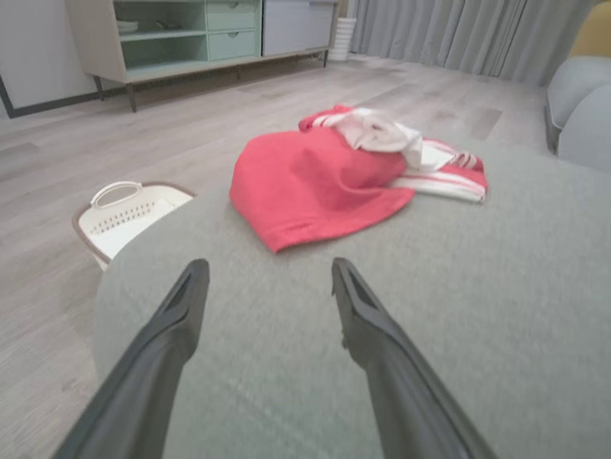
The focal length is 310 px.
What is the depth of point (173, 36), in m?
1.561
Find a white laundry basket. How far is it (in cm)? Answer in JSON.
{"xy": [128, 204], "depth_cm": 73.8}
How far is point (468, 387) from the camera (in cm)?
15.2
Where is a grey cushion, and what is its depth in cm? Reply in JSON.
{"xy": [521, 282], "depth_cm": 19.4}
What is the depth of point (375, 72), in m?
2.669
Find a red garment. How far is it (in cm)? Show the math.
Pixel: (309, 195)
Edge pixels: (232, 202), (403, 161)
Apparent span = √((403 - 232)² + (202 - 161)²) = 176 px
Actual span ≈ 14.9 cm
Distance = focal length · actual span / apparent span = 310 · 14.9 / 176 = 26.2 cm
